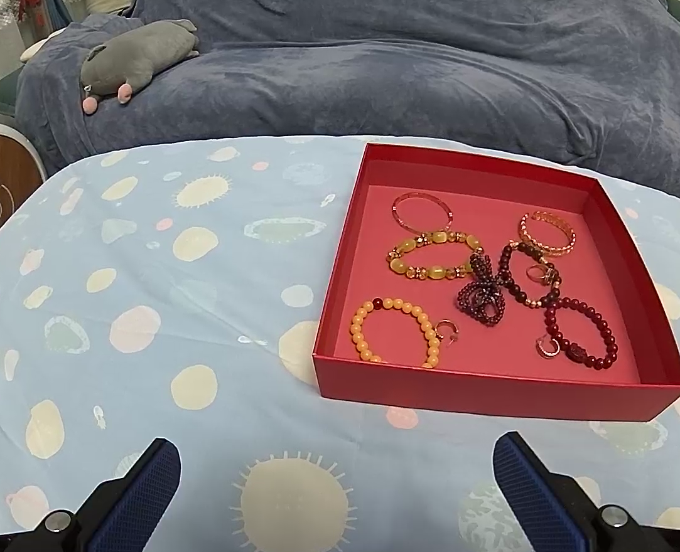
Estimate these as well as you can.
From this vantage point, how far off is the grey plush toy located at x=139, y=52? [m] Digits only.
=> 0.864
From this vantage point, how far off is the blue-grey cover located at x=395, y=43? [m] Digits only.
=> 0.982
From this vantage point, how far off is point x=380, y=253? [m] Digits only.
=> 0.316
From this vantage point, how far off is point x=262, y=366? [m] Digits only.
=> 0.246
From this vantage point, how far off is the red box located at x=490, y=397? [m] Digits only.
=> 0.197
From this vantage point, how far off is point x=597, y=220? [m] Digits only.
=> 0.319
